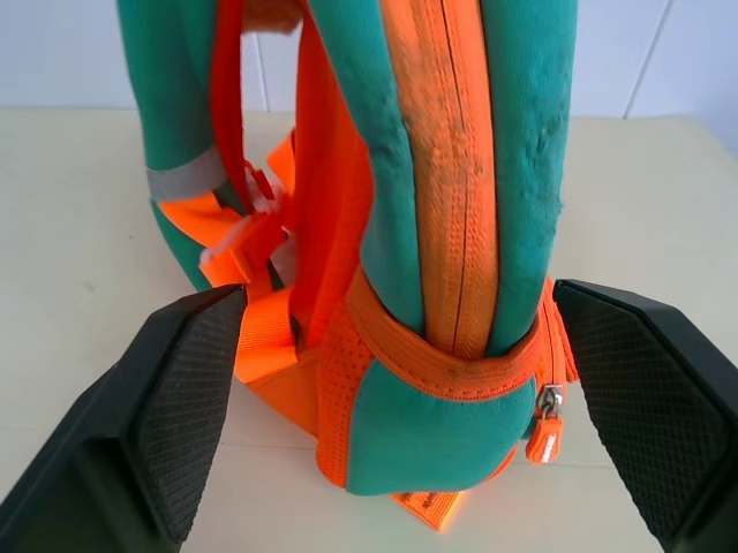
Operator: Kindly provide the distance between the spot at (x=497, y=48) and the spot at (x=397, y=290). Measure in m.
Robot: 0.045
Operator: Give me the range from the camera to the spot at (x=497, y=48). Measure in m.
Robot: 0.070
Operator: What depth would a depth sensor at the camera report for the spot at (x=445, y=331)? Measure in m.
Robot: 0.091
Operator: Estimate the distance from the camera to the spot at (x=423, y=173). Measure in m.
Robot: 0.075
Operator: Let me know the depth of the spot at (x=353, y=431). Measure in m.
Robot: 0.126
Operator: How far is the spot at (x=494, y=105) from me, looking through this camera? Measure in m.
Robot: 0.072
